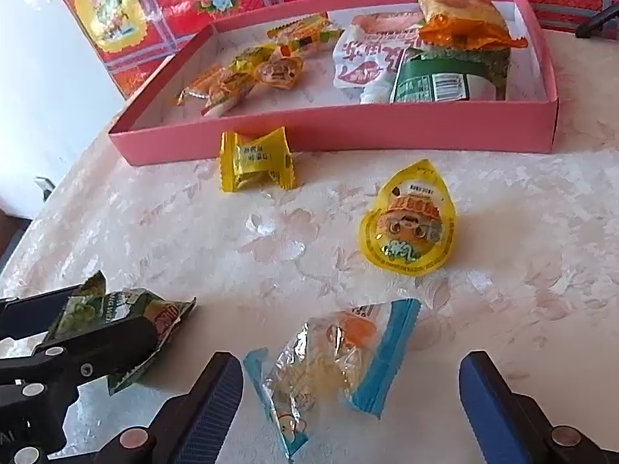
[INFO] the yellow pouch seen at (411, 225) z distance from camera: 15 cm
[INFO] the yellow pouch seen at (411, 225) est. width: 4 cm
